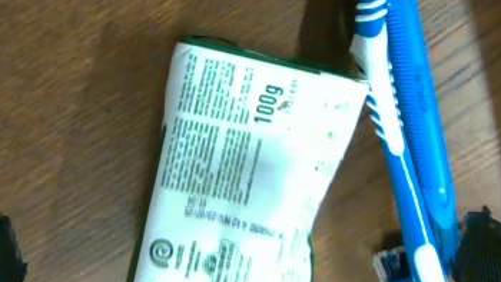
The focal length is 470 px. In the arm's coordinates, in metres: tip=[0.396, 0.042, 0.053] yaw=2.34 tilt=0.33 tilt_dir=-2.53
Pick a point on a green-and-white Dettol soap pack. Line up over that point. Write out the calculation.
Green-and-white Dettol soap pack: at (261, 110)
Spot straight below the gripper: (232, 183)
Offset right in the picture ≈ 0.007 m
Offset up in the picture ≈ 0.021 m
Picture right, in the arm's axes = (cos(yaw), sin(yaw)) = (cos(2.34), sin(2.34)) = (-0.696, 0.718)
Picture up, in the arm's axes = (-sin(yaw), cos(yaw)) = (-0.718, -0.696)
Move = offset right × picture right + offset up × picture up = 0.007 × (-0.696, 0.718) + 0.021 × (-0.718, -0.696) = (-0.020, -0.010) m
Target = tip + move = (0.396, 0.042) + (-0.020, -0.010) = (0.376, 0.032) m
Distance to move = √((-0.020)² + (-0.010)²) = 0.022 m
Lined up already (within 0.02 m)? 0.022 ≥ 0.02, so no
